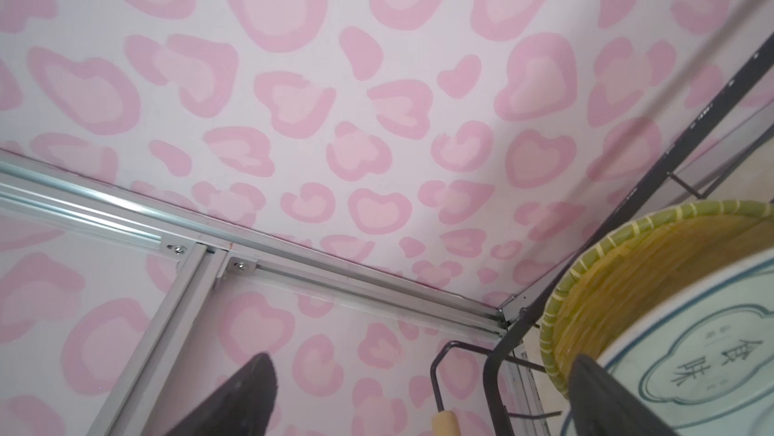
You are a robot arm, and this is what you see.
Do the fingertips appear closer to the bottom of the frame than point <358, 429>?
no
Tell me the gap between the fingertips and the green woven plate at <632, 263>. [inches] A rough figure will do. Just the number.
6
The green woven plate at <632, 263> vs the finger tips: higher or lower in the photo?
higher
